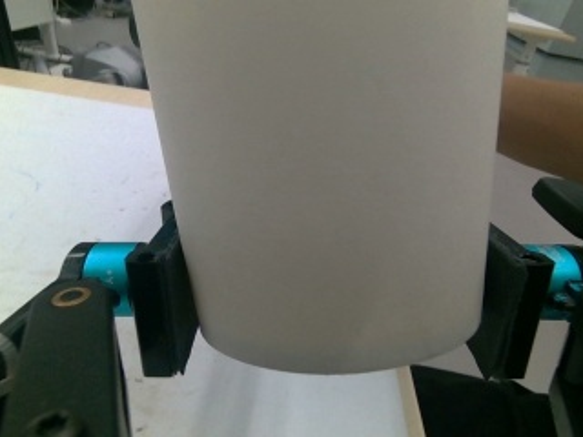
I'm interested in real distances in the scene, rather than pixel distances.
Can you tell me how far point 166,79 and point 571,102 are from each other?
0.352 m

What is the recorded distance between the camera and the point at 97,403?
0.048m

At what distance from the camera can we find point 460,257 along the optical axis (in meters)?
0.070

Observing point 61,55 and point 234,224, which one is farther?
point 61,55

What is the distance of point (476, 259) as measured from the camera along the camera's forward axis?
0.242 feet

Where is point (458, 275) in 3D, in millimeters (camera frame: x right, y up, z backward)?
(30, -10, -71)

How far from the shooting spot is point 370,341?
0.225ft

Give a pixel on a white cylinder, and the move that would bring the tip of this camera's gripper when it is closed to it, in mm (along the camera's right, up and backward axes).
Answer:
(327, 172), offset (-2, 14, 54)

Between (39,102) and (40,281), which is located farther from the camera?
(39,102)

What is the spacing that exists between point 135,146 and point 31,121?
128 mm

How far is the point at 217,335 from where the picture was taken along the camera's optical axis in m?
0.077

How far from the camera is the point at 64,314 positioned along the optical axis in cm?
6.2

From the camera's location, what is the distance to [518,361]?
8.1 centimetres

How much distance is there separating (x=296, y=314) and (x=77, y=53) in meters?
2.220

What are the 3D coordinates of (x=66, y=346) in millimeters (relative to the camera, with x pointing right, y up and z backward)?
(-32, -18, -56)

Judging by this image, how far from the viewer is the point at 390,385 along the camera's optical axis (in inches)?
9.66

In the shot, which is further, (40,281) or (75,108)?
(75,108)

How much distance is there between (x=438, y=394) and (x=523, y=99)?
277 mm
